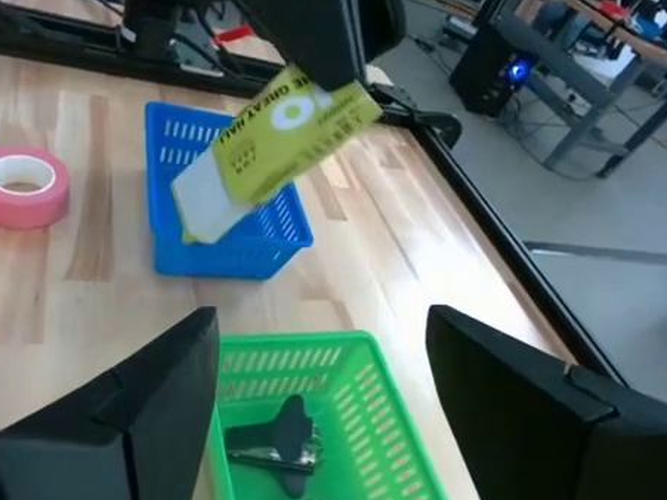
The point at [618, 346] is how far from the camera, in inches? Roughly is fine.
89 inches

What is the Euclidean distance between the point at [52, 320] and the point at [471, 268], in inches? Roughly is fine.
15 inches

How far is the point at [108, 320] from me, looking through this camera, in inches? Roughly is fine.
12 inches

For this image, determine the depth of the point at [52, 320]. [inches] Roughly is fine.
11 inches

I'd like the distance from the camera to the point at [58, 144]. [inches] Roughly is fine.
15 inches

